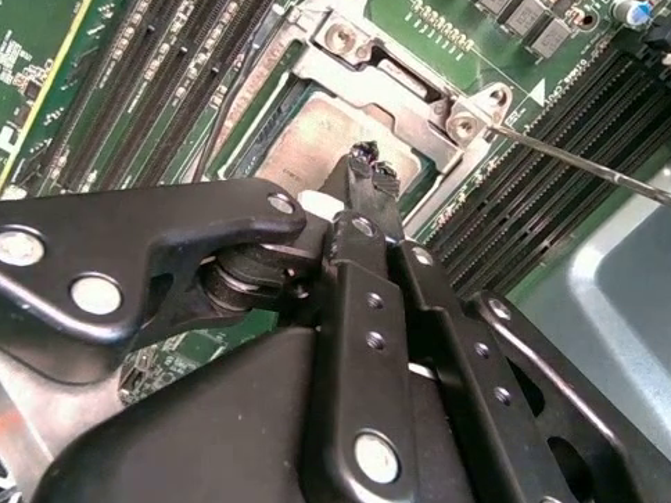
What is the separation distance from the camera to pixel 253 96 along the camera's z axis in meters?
0.16

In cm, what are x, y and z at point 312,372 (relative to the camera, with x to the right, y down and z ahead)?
(-0.3, 1.8, 8.1)

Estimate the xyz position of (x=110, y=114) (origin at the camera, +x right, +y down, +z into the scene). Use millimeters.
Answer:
(-67, -41, 159)

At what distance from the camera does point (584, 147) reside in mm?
176

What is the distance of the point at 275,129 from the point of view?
164mm

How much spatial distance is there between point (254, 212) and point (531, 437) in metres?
0.06

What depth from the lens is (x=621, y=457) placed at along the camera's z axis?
9.4cm

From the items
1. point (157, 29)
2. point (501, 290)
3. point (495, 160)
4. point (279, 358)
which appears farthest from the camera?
point (501, 290)

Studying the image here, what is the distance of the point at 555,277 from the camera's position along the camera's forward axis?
202mm

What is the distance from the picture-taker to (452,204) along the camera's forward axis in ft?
0.61

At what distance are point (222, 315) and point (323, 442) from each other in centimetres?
5.0

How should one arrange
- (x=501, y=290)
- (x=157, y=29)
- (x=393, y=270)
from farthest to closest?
1. (x=501, y=290)
2. (x=157, y=29)
3. (x=393, y=270)

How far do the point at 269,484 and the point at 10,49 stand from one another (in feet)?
0.49

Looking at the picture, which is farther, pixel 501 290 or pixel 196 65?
pixel 501 290

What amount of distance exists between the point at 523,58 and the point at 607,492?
0.389ft

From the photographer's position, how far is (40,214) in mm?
75

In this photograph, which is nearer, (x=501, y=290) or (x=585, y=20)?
(x=585, y=20)

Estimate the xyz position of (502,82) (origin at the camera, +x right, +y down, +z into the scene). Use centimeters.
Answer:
(5.0, -5.1, 16.4)

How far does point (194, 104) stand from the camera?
0.16 metres

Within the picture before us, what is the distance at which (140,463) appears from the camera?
5.7 centimetres

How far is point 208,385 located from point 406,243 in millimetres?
73

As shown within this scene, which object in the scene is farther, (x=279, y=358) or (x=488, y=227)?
(x=488, y=227)

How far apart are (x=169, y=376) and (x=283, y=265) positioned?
131 millimetres
